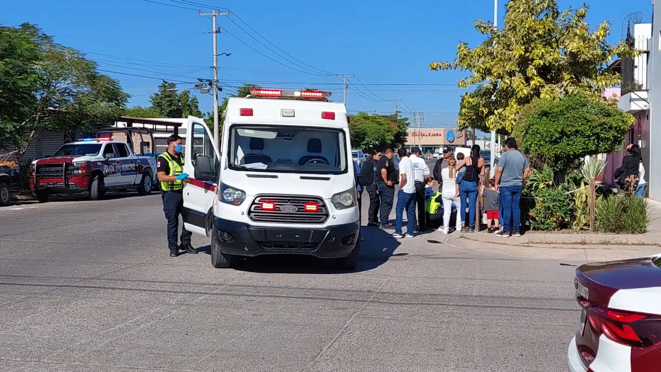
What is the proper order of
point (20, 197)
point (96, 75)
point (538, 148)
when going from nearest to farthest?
point (538, 148) → point (20, 197) → point (96, 75)

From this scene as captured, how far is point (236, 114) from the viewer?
32.7ft

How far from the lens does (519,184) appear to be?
1268 cm

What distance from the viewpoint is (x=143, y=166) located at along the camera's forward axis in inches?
1079

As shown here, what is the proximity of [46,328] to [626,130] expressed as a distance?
11.5 m

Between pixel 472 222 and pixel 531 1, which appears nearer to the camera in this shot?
pixel 472 222

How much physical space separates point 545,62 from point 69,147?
16.5m

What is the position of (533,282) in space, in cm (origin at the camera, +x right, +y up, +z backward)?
(269, -128, -919)

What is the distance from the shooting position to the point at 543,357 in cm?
578

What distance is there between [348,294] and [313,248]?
3.47 feet

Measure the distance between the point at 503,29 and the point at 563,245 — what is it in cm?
975

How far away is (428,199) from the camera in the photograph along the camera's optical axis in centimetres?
1502

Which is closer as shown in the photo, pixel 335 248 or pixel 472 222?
pixel 335 248

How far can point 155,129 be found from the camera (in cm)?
3275

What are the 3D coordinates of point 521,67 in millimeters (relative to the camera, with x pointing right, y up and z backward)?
(5254, 3256, -19094)

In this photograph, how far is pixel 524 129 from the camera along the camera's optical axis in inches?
568

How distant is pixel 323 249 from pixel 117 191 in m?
20.1

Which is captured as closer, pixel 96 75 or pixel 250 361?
pixel 250 361

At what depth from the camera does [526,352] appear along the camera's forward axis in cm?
590

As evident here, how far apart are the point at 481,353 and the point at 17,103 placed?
21.4 metres

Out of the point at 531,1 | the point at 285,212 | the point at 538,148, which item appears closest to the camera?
the point at 285,212

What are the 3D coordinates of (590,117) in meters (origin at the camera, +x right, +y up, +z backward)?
(4.95, 1.30, -13.21)

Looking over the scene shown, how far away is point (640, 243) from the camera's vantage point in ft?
38.8
